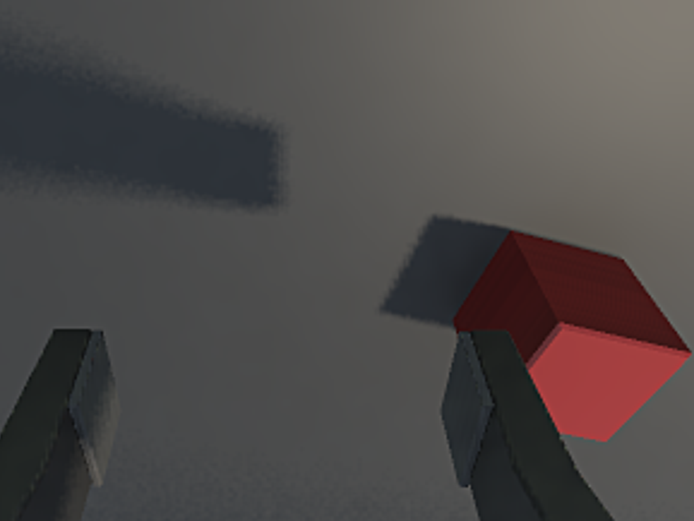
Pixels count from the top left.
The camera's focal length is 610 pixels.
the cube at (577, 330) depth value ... 141 mm
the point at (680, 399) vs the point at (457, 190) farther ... the point at (680, 399)
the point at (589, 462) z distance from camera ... 239 mm
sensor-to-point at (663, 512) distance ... 265 mm
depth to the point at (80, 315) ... 171 mm
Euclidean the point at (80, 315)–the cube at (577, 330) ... 129 mm
